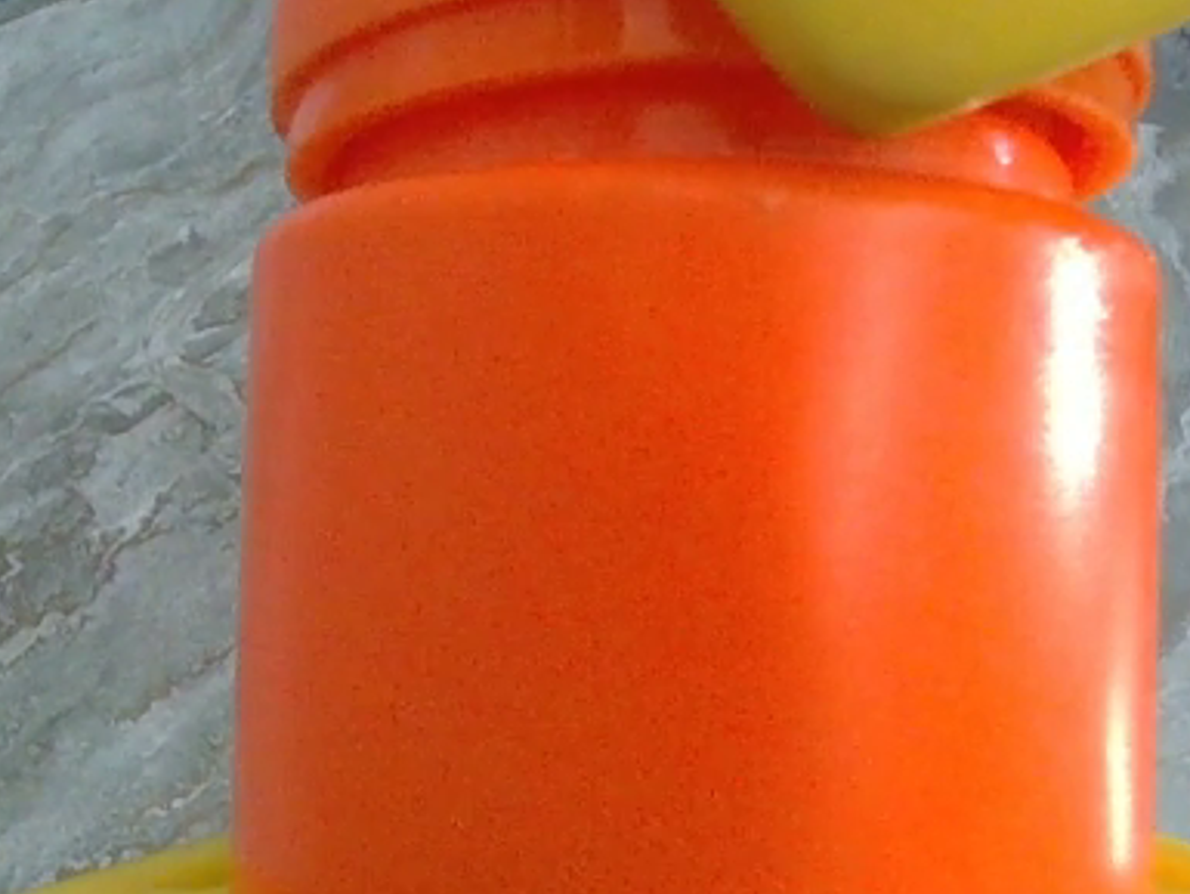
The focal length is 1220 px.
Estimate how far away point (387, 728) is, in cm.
5.4
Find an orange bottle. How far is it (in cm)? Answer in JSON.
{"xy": [703, 474], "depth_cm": 5.1}
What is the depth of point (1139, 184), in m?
0.552
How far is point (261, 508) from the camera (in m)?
0.062
